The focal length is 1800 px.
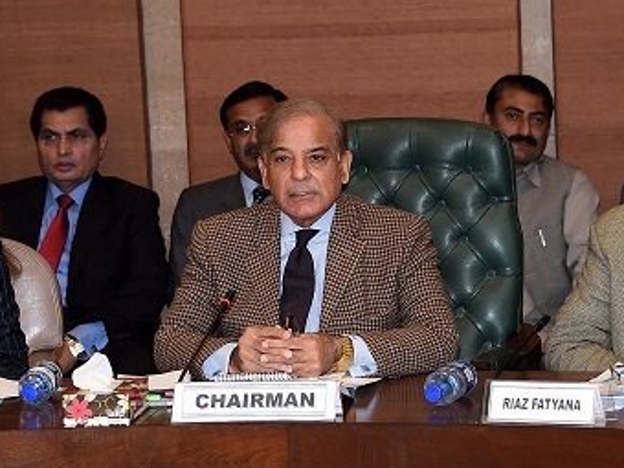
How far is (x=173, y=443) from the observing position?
256cm

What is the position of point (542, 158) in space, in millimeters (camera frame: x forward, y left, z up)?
(5097, -651, 213)

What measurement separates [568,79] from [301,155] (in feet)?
7.47

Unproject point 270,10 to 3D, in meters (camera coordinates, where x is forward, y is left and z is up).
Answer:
(5.67, 0.13, 0.70)

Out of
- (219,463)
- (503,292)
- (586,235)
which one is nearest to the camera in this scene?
(219,463)

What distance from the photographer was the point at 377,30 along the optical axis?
5.62 metres

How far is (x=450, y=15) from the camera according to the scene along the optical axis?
18.3 ft

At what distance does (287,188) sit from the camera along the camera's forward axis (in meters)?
3.45

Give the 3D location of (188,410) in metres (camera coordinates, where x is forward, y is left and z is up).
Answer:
(2.58, 0.18, -0.25)

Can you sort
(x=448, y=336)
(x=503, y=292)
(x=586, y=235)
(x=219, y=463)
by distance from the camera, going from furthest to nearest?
(x=586, y=235) → (x=503, y=292) → (x=448, y=336) → (x=219, y=463)

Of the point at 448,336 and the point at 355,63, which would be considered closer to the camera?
the point at 448,336

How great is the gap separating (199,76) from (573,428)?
3.45 meters

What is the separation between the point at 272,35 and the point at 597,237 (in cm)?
237

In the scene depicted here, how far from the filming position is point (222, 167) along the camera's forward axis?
5.76 m

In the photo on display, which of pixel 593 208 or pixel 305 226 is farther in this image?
pixel 593 208

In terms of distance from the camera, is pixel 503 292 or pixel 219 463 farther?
pixel 503 292

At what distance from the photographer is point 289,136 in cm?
344

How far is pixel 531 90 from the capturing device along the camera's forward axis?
5.10m

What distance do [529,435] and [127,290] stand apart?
2726 mm

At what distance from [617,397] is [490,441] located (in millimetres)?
231

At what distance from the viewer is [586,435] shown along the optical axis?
2.41 meters

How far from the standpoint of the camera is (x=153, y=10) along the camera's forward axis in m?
5.70

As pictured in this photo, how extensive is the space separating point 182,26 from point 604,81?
1331 millimetres
